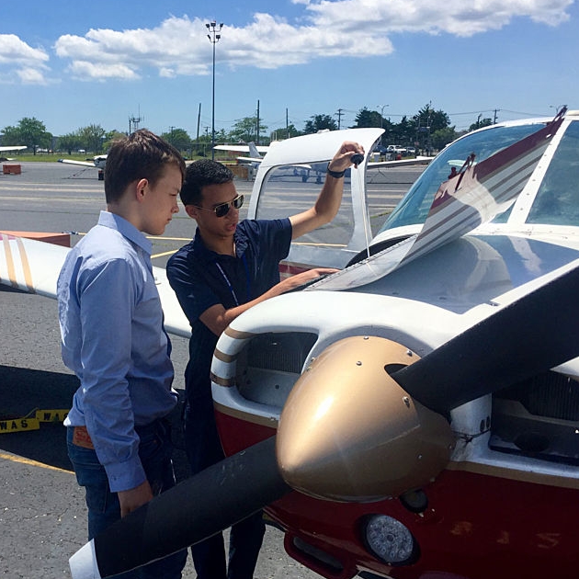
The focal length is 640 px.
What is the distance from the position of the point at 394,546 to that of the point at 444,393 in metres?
0.60

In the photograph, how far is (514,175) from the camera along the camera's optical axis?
2.13 meters

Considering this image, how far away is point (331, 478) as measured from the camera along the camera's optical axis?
1.44 meters

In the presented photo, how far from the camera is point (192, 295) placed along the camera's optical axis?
2.48 m

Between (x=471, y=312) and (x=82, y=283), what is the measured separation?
1119 millimetres

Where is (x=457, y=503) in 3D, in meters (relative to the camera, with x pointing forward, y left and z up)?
(1.65, -0.43, -0.55)

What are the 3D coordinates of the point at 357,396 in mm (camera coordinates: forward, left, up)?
(1471, -158, -247)

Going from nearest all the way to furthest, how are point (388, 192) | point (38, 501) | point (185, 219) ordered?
point (38, 501), point (388, 192), point (185, 219)

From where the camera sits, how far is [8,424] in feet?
15.1

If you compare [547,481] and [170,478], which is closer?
[547,481]

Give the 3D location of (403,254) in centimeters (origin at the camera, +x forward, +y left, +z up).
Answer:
(210, -38, 12)

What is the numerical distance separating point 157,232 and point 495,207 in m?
1.16

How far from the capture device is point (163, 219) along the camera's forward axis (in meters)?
2.15

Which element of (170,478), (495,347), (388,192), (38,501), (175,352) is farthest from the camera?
(388,192)

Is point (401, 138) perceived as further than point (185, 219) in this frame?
No

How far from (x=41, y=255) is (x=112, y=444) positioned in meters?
4.04

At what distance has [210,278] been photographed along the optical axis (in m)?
2.54

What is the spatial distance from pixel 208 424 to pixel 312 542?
2.07ft

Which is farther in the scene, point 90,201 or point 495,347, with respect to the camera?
point 90,201

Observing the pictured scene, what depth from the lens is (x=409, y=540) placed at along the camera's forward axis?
180 cm

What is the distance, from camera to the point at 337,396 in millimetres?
1467

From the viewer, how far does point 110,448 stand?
6.26 feet

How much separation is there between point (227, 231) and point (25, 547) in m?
2.03
